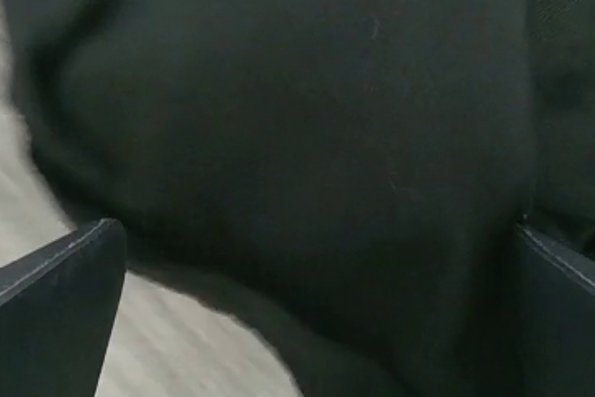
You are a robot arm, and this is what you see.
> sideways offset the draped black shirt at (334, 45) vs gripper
right by 6 millimetres
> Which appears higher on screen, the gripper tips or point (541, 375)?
the gripper tips
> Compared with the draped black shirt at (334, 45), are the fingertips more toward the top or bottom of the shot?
bottom
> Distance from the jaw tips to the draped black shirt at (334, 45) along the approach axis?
27 millimetres
